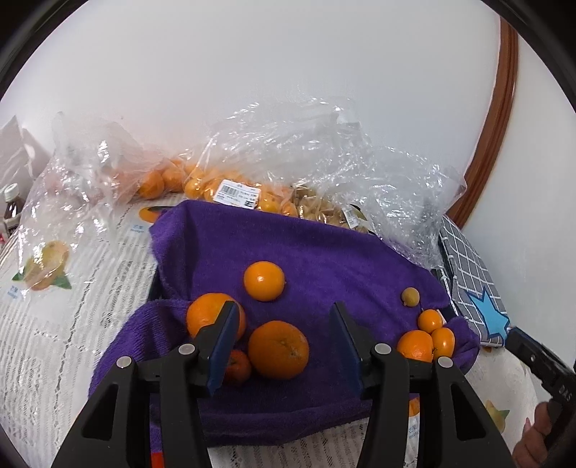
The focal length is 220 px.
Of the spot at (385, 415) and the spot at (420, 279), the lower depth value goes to the spot at (385, 415).
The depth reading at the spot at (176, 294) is 148 mm.
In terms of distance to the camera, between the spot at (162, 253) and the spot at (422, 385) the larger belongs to the spot at (162, 253).
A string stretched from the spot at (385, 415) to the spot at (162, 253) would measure 165 mm.
